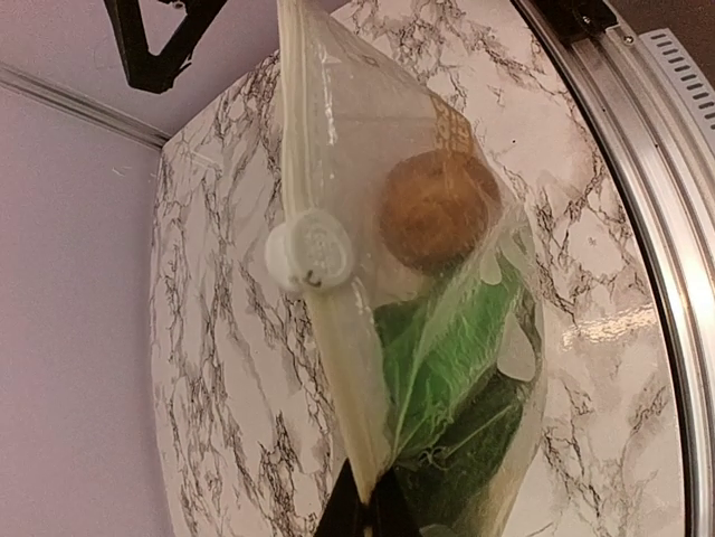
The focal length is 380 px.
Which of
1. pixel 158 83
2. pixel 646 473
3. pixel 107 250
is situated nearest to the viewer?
pixel 158 83

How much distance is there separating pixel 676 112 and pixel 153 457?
849mm

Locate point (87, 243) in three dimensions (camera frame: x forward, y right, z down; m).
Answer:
(0.554, -0.500, -0.059)

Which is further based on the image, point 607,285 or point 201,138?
point 201,138

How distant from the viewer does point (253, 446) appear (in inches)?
16.40

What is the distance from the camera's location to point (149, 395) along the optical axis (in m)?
0.58

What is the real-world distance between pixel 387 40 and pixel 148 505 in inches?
31.76

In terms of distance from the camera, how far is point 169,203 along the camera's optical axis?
633 mm

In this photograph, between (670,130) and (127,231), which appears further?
(127,231)

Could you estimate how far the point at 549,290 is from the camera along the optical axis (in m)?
0.28

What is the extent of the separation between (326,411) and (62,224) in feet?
1.86

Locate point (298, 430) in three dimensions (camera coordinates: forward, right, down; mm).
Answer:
(382, -71, 167)

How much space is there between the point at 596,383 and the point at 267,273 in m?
0.37

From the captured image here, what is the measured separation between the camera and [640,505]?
19.9 cm

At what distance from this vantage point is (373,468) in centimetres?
7.7

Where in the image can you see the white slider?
[311,251]

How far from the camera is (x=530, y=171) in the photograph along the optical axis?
0.30 m

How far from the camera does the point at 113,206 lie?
61.5 centimetres
